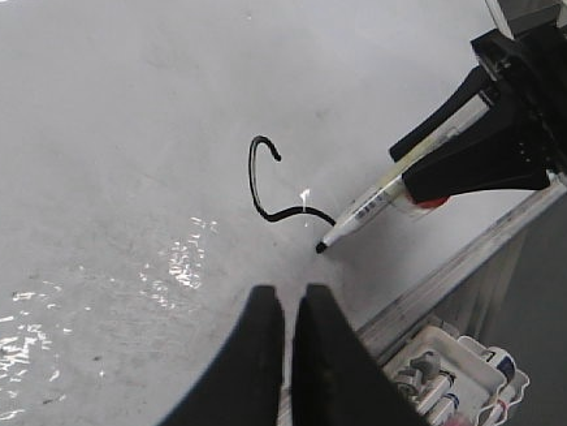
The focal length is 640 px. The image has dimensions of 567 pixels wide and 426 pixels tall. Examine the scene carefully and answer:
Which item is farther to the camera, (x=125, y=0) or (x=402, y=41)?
(x=402, y=41)

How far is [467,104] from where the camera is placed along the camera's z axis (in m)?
0.347

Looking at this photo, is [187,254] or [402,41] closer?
[187,254]

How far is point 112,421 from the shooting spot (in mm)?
285

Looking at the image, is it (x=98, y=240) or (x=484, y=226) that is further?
(x=484, y=226)

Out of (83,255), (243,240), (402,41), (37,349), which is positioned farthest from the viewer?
(402,41)

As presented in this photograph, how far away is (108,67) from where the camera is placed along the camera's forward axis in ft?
1.042

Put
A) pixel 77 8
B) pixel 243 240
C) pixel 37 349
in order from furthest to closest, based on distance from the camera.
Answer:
pixel 243 240 > pixel 77 8 > pixel 37 349

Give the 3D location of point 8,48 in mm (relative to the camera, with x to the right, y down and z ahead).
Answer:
(-123, -73, 285)

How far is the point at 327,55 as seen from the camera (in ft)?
1.423

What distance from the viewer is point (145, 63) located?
1.092ft

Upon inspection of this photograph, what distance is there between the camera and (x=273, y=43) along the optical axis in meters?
0.401

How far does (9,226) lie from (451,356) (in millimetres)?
471

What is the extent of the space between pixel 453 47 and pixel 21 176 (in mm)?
399

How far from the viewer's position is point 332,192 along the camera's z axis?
16.03 inches

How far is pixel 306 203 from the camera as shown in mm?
389

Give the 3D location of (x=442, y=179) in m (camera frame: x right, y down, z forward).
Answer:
(0.086, -0.018, 0.346)

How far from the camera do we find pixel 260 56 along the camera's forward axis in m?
0.391

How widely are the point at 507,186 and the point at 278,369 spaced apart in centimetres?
29.1

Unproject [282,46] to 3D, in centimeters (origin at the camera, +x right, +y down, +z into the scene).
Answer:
(0.0, -10.7, 40.6)

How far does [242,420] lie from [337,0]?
423mm

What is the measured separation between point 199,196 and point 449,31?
0.322 meters

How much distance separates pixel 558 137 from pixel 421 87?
20.9cm
